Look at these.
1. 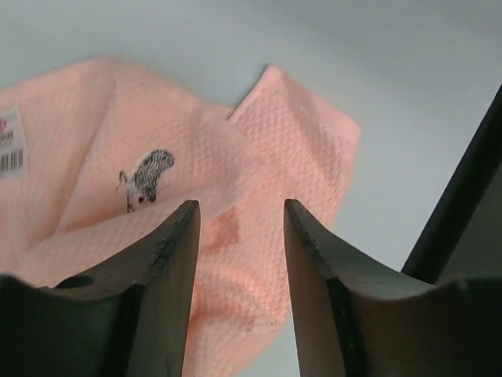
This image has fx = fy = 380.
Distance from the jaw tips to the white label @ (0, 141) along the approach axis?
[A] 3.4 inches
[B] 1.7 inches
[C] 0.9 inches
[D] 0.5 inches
A

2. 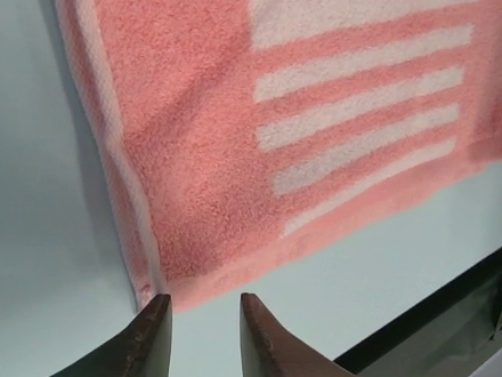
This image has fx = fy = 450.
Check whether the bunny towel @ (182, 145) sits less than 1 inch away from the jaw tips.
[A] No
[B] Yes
A

